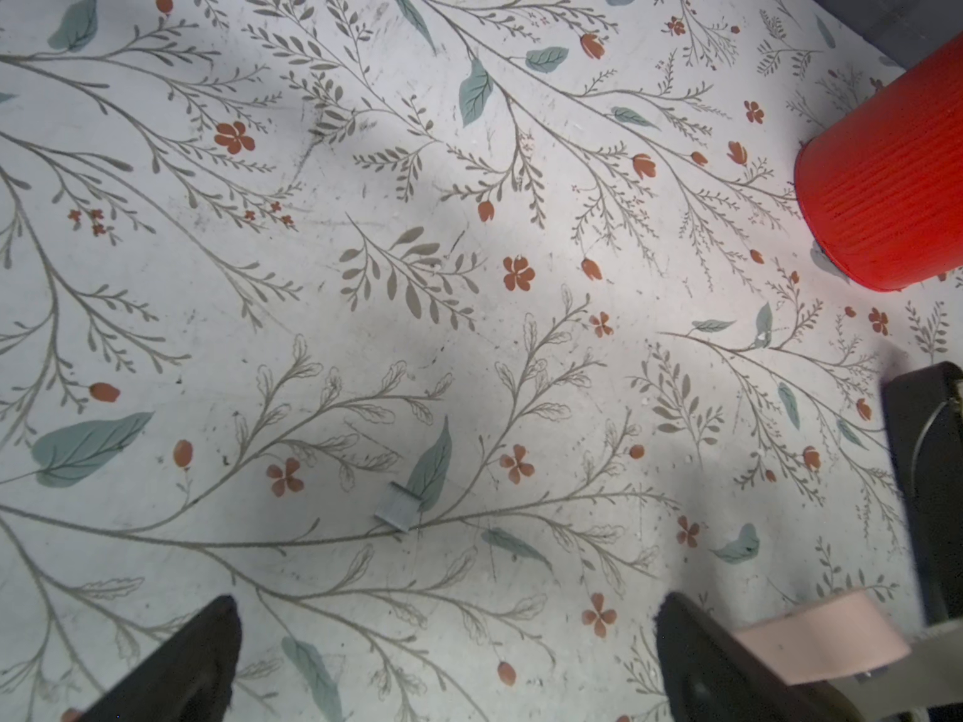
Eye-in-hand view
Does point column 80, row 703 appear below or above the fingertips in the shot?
Below

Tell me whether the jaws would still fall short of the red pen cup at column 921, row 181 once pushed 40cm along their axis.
Nope

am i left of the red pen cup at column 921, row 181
Yep

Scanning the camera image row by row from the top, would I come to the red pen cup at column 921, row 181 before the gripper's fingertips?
Yep

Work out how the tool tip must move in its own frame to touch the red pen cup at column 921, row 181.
24.1cm to the right, then 7.5cm up, then 16.6cm forward

